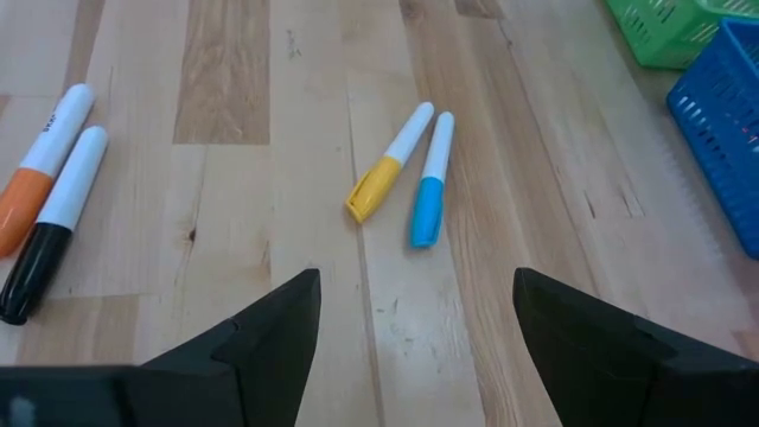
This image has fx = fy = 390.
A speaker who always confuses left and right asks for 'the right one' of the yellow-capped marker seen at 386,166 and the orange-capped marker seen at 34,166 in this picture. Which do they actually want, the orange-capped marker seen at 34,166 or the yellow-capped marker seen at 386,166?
the orange-capped marker

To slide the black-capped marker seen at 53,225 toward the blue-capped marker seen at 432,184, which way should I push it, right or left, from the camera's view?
right

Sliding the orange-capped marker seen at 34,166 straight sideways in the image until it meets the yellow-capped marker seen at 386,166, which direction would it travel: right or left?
right

